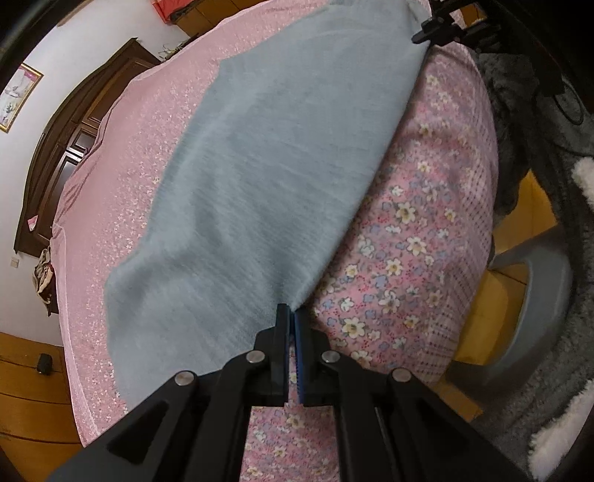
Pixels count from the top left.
<question>What depth does the camera see point (415,86) at? Answer in m. Just the number.</question>
<answer>0.112</answer>
<question>Find the depth of point (274,261). Answer in m. Just the number.</question>
<answer>0.127</answer>
<question>Could you tell me how far apart the grey sweatpants near (281,178) and point (267,379) really are? Answer in m. Just the number.</question>
<answer>0.112</answer>
